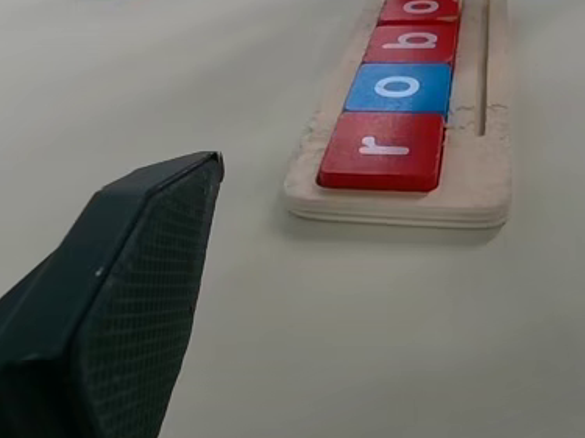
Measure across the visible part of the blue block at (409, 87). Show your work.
Actual size ≈ 3.0 cm
Edge pixels: (352, 85), (449, 90)
Size in pixels = √((449 − 352)² + (90 − 85)²) = 97 px
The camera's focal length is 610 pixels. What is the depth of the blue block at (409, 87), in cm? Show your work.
Depth = focal length × actual size / size in pixels = 610 × 3.0 / 97 = 18.9 cm
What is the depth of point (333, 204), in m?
0.154
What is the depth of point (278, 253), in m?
0.149
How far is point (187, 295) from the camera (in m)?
0.086
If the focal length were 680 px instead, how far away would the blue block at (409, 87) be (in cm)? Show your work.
Depth = focal length × actual size / size in pixels = 680 × 3.0 / 97 = 21.0 cm
